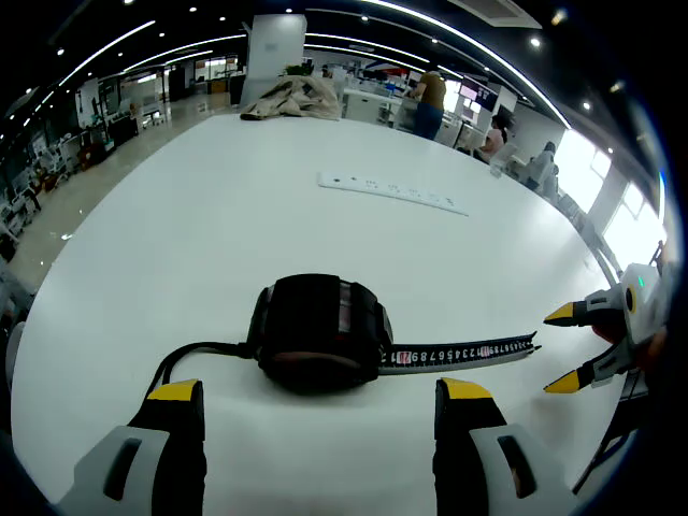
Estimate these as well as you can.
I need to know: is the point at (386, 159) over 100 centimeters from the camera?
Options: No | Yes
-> No
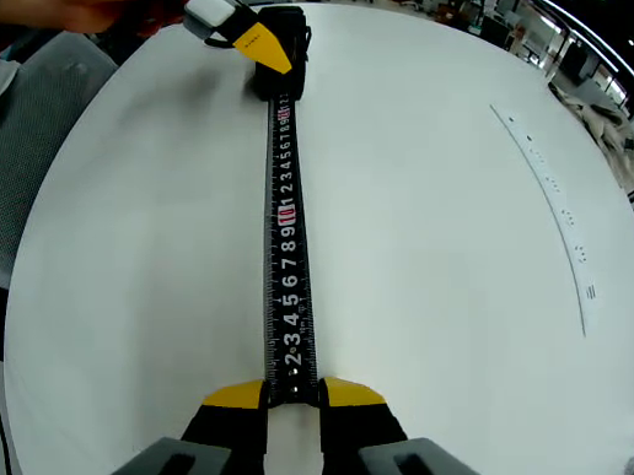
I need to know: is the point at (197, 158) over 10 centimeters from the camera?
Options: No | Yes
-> Yes
